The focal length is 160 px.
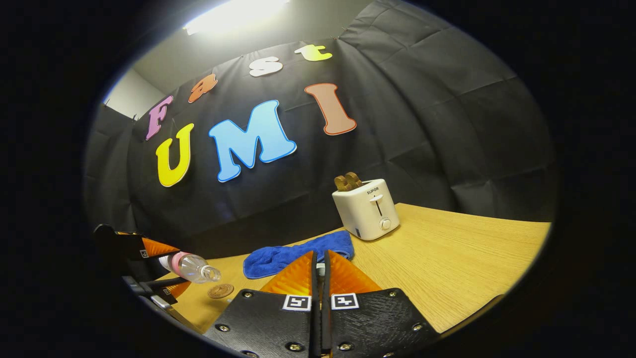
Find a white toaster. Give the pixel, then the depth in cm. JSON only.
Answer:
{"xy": [367, 209], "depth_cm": 37.0}

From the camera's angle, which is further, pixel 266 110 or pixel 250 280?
pixel 266 110

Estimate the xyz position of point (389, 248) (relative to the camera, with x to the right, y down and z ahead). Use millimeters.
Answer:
(160, 166, 303)

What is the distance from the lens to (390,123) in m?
0.63

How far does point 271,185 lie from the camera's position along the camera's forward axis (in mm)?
597

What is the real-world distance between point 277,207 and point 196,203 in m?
0.40

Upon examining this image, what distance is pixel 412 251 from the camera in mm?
248

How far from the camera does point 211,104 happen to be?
60.3 cm

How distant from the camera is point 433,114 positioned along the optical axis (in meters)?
0.48

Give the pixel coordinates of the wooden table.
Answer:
[447,263]

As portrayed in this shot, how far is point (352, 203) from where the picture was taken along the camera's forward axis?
1.272 feet

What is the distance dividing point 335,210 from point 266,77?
880mm

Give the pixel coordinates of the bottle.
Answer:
(191, 267)

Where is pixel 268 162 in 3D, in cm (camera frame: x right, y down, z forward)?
(-20.4, -9.5, 60.3)

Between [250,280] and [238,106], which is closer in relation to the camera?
[250,280]

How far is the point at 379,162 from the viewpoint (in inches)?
26.18

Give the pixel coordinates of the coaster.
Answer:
(220,291)

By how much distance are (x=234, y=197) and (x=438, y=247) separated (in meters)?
0.68

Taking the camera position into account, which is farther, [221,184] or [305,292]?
[221,184]

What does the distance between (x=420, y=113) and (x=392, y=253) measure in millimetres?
637

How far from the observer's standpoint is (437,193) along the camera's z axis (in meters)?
0.54
